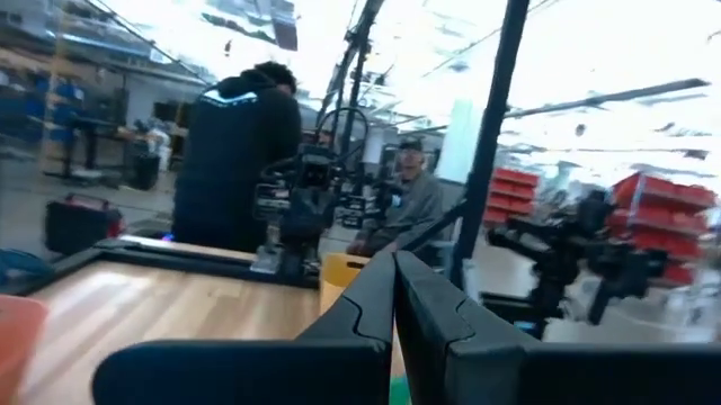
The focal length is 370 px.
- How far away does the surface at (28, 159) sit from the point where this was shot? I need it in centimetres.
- 403.2 centimetres.
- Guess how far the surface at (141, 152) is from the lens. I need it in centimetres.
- 446.9 centimetres.
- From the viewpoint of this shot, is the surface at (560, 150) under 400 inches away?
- Yes.
